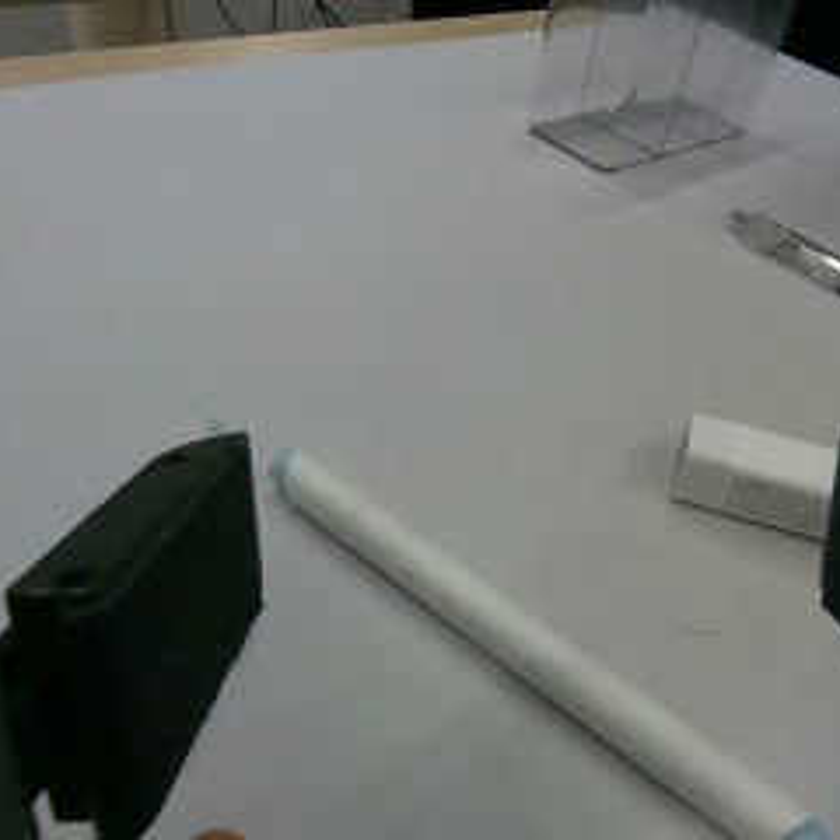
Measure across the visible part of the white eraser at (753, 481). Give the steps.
Physical size ≈ 2.4 cm
Opposite edges: (744, 518), (767, 433)
Size in pixels = √((767 − 744)² + (518 − 433)²) = 88 px
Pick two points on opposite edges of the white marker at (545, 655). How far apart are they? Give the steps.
Physical size ≈ 1.3 cm
Opposite edges: (526, 682), (561, 634)
Size in pixels = √((561 − 526)² + (682 − 634)²) = 59 px
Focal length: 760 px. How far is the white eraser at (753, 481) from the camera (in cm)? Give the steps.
Distance = focal length × physical size / size in pixels = 760 × 2.4 / 88 = 20.7 cm
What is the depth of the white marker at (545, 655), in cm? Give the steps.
Distance = focal length × physical size / size in pixels = 760 × 1.3 / 59 = 16.7 cm
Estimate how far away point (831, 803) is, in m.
0.158
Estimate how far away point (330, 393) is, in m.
0.230
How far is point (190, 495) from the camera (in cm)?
8.1
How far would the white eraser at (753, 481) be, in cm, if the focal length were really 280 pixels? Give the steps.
Distance = focal length × physical size / size in pixels = 280 × 2.4 / 88 = 7.6 cm
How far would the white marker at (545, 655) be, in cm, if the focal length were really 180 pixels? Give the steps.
Distance = focal length × physical size / size in pixels = 180 × 1.3 / 59 = 4.0 cm
